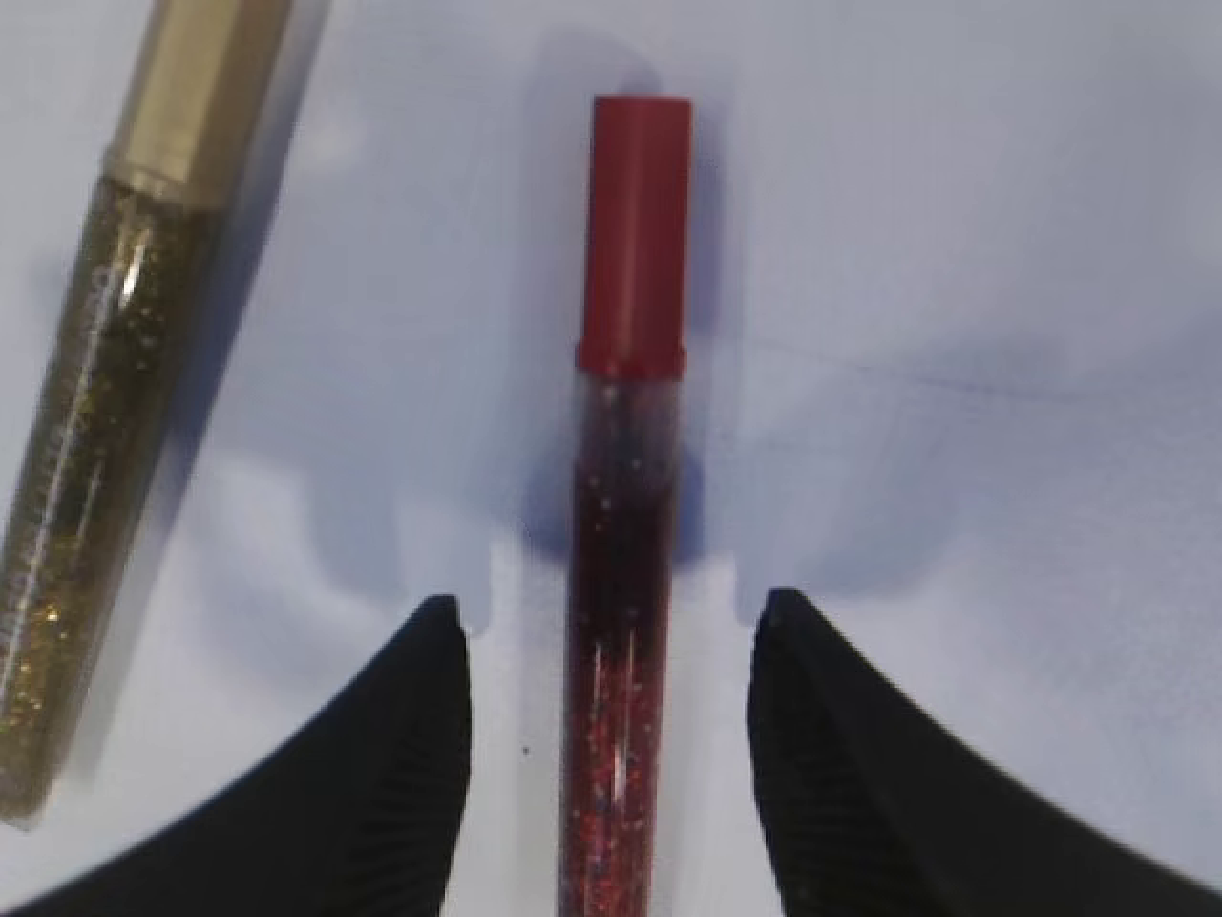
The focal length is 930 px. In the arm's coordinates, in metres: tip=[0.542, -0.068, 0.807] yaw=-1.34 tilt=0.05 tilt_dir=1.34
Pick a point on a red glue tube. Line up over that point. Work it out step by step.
Red glue tube: pixel (621, 631)
Where the gripper would land: (606, 613)
Gap right in the image: about 0.002 m
Gap up in the image: about -0.003 m
Image right, in the arm's axes = (cos(yaw), sin(yaw)) = (cos(-1.34), sin(-1.34)) = (0.229, -0.973)
Image up, in the arm's axes = (-sin(yaw), cos(yaw)) = (0.973, 0.229)
Move = gap right * image right + gap up * image up = 0.002 * (0.229, -0.973) + (-0.003) * (0.973, 0.229) = (-0.002, -0.003) m
Target = tip + move = (0.542, -0.068) + (-0.002, -0.003) = (0.540, -0.071) m
Length of the move = sqrt((-0.002)^2 + (-0.003)^2) = 0.004 m
Lined up before the move (within 0.02 m)? 0.004 < 0.02, so yes
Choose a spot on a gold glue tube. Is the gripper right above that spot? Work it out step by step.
Gold glue tube: pixel (105, 459)
Where the gripper would land: (606, 613)
Gap right in the image: about -0.062 m
Gap up in the image: about 0.020 m
Image right, in the arm's axes = (cos(yaw), sin(yaw)) = (cos(-1.34), sin(-1.34)) = (0.229, -0.973)
Image up, in the arm's axes = (-sin(yaw), cos(yaw)) = (0.973, 0.229)
Move = gap right * image right + gap up * image up = -0.062 * (0.229, -0.973) + 0.020 * (0.973, 0.229) = (0.005, 0.065) m
Target = tip + move = (0.542, -0.068) + (0.005, 0.065) = (0.547, -0.003) m
Length of the move = sqrt(0.005^2 + 0.065^2) = 0.065 m
Lined up (within 0.02 m)? 0.065 >= 0.02, so no
